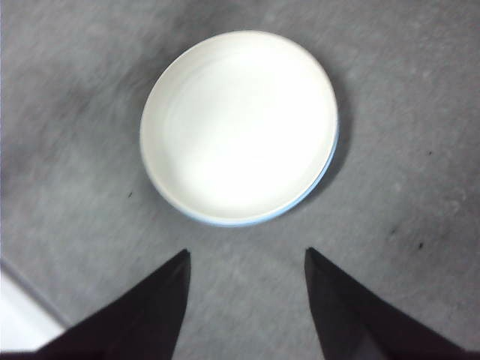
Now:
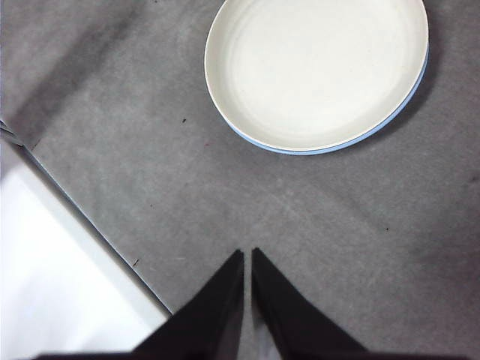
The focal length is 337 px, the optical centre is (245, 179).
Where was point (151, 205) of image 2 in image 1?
[106, 283]
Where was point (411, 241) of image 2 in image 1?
hidden
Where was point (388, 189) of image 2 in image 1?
[322, 246]
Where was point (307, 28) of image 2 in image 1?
[235, 100]
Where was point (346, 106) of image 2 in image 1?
[277, 172]
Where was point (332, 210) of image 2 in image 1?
[276, 271]
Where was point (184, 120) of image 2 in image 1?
[129, 194]
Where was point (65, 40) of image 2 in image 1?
[5, 119]
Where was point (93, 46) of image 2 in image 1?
[34, 125]
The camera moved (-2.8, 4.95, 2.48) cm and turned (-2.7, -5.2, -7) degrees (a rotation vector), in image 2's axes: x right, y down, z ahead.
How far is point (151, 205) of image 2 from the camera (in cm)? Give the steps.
Same point in image 1: (106, 283)
Lens distortion: small
With the camera's turn undone = (106, 283) rotated by (2.7, 5.2, 7) degrees = (132, 248)
Disparity in y = 248 - 205 = 43 px
Pixels from centre = 248 - 179 = 69 px
Depth = (focal length * move down - pixels from centre * move ahead) / disparity = (337 * 4.95 - 69 * 2.48) / 43 = (1668.15 - 171.12) / 43 = 1497.03 / 43 = 34.8 cm
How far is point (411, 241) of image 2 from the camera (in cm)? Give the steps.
Same point in image 1: hidden, so can't triangulate
Estimated depth: about 27.0 cm
